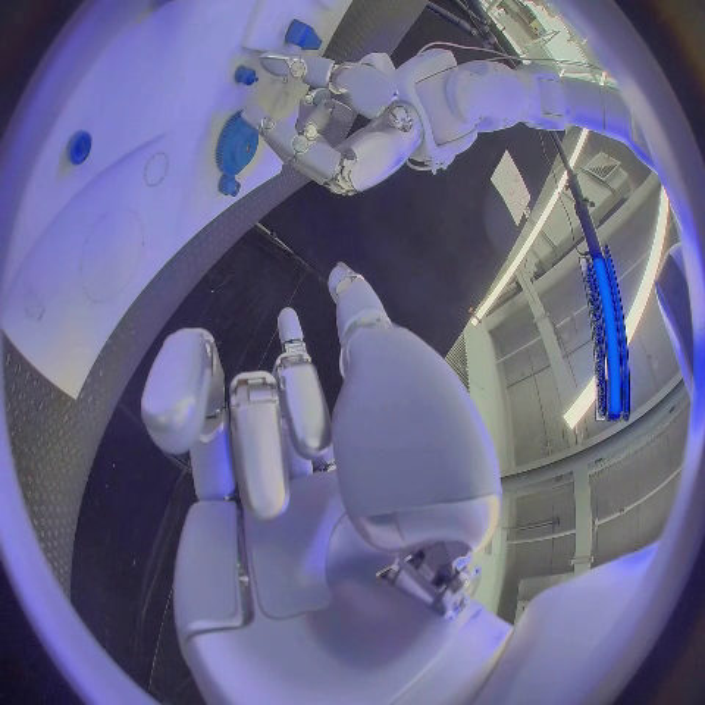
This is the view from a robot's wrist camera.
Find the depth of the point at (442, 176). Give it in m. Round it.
0.75m
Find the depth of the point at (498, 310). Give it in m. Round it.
2.74m
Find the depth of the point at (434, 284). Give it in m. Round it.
0.99m
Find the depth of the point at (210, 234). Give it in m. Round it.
0.21m
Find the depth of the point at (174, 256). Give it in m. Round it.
0.16m
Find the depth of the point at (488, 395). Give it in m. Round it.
1.97m
